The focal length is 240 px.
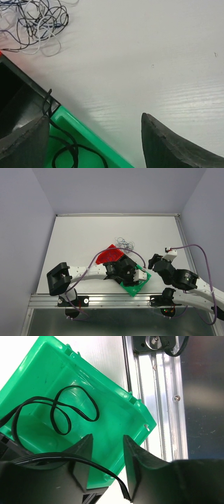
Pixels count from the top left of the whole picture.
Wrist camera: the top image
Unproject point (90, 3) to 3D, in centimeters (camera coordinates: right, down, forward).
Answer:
(-3.7, -14.0, 41.3)

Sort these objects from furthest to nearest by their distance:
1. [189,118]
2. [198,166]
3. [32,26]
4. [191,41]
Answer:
1. [32,26]
2. [191,41]
3. [189,118]
4. [198,166]

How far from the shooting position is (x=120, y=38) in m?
0.387

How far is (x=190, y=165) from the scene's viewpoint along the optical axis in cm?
7.2

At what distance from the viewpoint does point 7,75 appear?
13.71 inches

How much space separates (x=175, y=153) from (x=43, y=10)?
1.323 feet

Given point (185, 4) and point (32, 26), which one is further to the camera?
point (32, 26)

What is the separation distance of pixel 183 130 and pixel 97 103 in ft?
0.430

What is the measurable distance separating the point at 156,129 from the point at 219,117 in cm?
25.1

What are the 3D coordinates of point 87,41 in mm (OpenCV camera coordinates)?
(-40, -71, 396)

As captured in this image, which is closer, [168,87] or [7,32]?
[168,87]

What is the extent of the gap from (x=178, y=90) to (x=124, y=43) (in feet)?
0.369

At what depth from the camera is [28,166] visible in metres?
0.106

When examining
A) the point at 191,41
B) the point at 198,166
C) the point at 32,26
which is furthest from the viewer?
the point at 32,26

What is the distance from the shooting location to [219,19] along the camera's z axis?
36.7 centimetres

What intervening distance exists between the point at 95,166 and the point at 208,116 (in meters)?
0.174

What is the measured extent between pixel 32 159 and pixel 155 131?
0.199 ft

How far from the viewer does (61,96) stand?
0.378 m

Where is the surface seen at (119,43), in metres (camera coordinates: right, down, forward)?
(0.011, -0.064, 0.384)

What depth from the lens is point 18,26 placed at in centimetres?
42.8

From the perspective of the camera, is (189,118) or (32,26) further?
(32,26)

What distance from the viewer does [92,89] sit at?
0.373 m
